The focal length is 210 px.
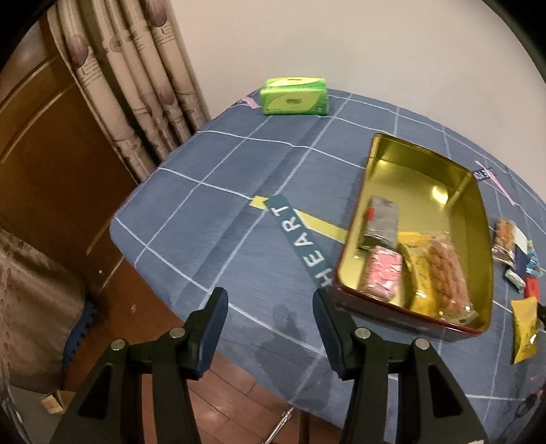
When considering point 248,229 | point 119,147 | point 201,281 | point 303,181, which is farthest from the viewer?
point 119,147

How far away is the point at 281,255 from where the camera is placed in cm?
21.9

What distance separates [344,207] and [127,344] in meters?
0.248

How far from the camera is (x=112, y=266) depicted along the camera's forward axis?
2.707ft

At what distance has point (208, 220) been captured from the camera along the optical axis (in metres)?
0.259

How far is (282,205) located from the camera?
25.6cm

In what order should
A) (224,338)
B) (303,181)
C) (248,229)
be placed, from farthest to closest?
(303,181) → (248,229) → (224,338)

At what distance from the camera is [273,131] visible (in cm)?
36.2

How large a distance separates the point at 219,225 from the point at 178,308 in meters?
0.110

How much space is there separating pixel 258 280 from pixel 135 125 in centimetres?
74.0

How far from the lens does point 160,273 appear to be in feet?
0.733

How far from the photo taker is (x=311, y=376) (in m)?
0.147

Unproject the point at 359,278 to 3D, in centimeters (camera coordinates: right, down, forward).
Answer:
(8.7, 5.5, 19.2)

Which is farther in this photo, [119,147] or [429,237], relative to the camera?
[119,147]

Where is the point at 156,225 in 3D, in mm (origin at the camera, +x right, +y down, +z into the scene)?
(-166, 3, 268)

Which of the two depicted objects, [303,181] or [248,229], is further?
[303,181]

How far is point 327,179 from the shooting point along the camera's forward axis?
275 millimetres

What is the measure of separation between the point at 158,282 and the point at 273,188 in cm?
18.7

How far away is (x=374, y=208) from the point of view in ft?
0.680

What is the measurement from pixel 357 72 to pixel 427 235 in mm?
448

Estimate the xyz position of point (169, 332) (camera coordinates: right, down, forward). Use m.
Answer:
(-0.041, 0.044, 0.068)

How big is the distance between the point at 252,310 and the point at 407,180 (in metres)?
0.273

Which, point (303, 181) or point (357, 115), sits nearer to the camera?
point (303, 181)
